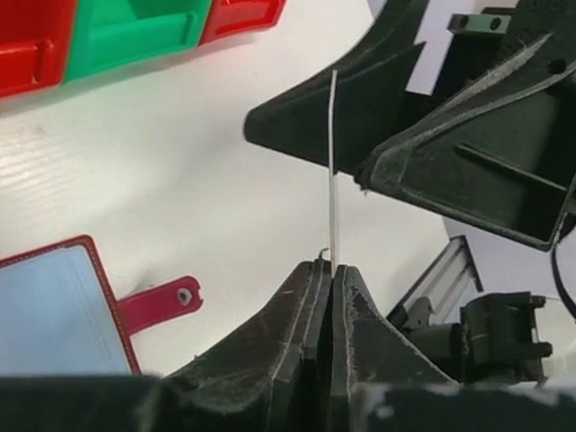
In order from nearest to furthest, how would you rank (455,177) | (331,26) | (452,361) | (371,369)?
(371,369)
(455,177)
(452,361)
(331,26)

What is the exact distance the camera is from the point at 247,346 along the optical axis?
91 mm

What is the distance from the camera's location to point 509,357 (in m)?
0.504

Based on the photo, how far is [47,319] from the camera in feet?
0.986

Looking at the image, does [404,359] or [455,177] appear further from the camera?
[455,177]

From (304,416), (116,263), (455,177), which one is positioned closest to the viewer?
(304,416)

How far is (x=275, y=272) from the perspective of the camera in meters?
0.471

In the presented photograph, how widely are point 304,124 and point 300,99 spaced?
0.038 ft

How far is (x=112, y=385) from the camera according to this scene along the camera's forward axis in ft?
0.116

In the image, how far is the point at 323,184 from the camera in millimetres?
567

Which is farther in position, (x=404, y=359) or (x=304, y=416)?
(x=404, y=359)

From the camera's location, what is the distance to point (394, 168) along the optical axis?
18.5 cm

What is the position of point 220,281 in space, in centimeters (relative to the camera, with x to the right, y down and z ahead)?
(-4.6, 4.6, 41.8)

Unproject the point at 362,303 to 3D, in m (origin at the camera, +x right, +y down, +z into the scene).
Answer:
(0.014, 0.016, 0.109)

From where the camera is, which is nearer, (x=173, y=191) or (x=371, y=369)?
(x=371, y=369)

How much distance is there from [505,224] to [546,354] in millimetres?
344

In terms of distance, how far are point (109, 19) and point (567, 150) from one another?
304 millimetres

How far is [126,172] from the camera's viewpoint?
0.374 metres

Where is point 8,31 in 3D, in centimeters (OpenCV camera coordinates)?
(-13.6, -9.0, 30.1)

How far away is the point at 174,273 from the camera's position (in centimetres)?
38.6

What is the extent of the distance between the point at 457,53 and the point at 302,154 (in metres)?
0.095

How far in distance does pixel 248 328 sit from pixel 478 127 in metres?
0.131

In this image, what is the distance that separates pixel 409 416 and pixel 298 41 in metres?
0.599
